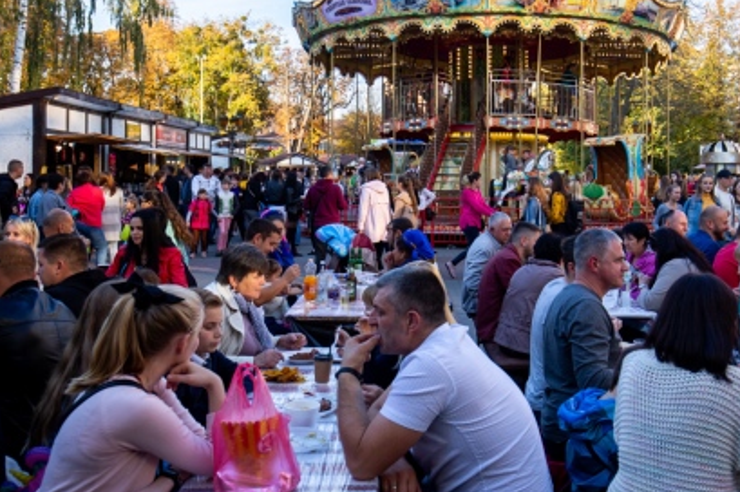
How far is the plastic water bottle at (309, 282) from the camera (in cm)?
721.9
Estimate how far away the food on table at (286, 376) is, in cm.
451.2
